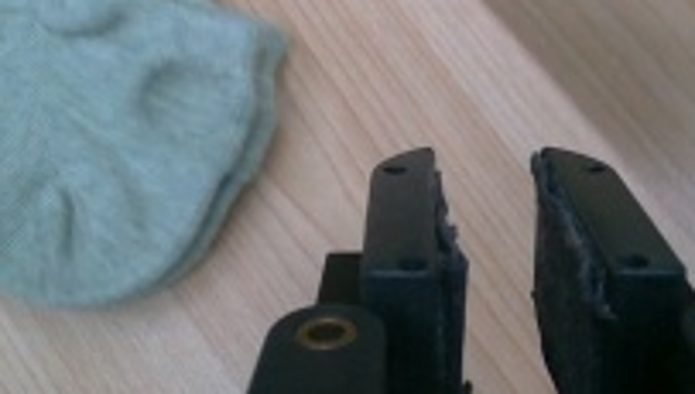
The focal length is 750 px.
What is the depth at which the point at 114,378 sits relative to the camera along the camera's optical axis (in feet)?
0.544

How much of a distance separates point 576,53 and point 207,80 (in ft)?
0.273

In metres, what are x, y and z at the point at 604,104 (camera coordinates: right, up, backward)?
(0.056, 0.020, -0.158)

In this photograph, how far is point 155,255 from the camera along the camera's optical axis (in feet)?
0.550

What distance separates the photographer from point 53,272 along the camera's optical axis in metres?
0.170

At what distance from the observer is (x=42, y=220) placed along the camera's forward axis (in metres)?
0.172

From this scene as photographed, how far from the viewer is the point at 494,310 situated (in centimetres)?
15.6

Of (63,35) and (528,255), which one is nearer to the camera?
(528,255)

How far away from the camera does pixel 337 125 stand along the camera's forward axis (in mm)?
166

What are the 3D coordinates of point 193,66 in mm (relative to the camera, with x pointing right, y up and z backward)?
(-34, 30, -171)

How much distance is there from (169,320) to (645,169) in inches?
4.24

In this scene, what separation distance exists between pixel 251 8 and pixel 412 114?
4.5cm

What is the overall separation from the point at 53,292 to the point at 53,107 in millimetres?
42

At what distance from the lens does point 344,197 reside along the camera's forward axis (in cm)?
16.3

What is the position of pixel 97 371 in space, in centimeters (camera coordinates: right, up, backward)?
(-5.3, -3.7, -16.7)

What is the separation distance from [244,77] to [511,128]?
0.199 feet

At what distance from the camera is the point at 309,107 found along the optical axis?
167mm

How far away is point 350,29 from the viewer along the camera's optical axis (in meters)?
0.168
